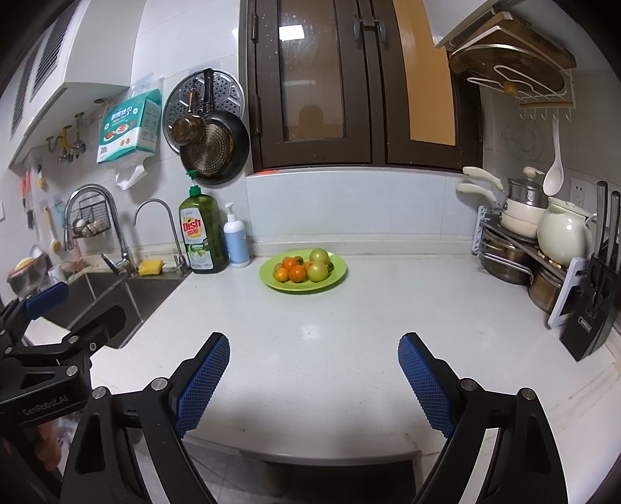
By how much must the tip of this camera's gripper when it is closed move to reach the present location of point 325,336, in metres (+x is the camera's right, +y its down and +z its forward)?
(0.019, 0.085, 0.277)

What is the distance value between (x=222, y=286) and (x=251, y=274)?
0.09 m

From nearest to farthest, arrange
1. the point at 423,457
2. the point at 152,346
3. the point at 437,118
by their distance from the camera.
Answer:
the point at 423,457 → the point at 152,346 → the point at 437,118

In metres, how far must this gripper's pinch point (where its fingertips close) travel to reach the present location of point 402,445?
0.22

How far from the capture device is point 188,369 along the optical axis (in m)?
0.08

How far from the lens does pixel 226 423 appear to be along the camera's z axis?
0.25 meters

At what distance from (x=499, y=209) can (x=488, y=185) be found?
0.09 m

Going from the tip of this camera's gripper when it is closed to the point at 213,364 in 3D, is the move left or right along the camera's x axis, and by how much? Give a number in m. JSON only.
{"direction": "left", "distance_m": 0.047}

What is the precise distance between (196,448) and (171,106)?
0.86 m

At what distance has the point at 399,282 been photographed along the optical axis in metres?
0.55

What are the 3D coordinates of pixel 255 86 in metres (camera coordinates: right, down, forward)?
(-0.180, -0.555, 0.565)

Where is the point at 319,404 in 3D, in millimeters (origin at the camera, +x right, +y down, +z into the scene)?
(7, 184, 283)

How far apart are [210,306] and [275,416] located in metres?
0.32

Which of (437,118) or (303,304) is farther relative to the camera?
(437,118)

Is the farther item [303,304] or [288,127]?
[288,127]

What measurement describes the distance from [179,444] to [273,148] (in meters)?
0.74

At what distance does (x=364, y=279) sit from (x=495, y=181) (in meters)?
0.47

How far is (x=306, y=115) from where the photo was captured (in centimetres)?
62.4

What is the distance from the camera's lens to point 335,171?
0.62 meters

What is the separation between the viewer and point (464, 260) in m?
0.63

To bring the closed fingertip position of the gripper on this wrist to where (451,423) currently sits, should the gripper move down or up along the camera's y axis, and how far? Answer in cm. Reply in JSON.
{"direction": "down", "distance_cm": 1.9}

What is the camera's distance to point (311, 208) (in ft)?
2.20

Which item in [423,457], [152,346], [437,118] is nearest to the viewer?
[423,457]

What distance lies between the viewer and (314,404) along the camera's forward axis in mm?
282

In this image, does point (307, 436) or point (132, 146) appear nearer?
point (307, 436)

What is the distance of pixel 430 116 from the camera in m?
0.58

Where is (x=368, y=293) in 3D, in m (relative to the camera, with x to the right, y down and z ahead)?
(0.123, 0.059, 0.522)
